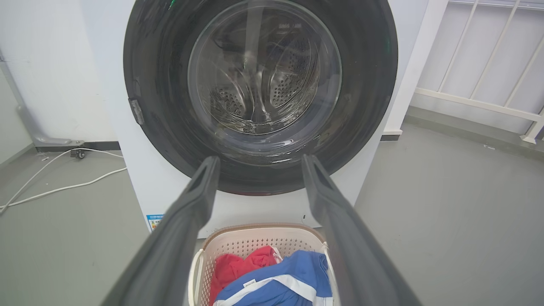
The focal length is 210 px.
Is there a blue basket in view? Nope
Has the point at (140,47) got more than 0.58 m of space between it and the camera? Nope
Tell me how far it is between the point at (476,84) and the point at (43,133). Measure in meters. Use a full sentence. As the crow flies, the point at (476,84) to the point at (43,133) is 2.629 m.
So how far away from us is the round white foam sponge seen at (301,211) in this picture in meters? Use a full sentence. I can't see the round white foam sponge here.
what depth is the door seen at (365,84) at
Measure in meters. Use a full sentence. Along the camera's viewing axis, the door seen at (365,84) is 0.402 m out.
